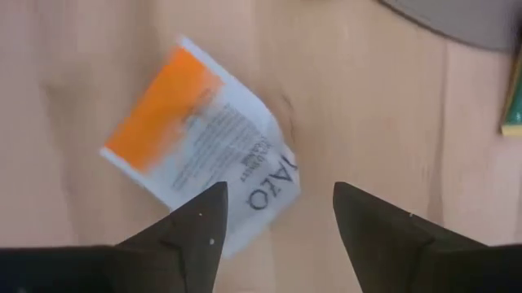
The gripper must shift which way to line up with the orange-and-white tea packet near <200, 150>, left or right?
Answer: Left.
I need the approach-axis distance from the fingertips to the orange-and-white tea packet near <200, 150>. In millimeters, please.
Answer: 19 mm.
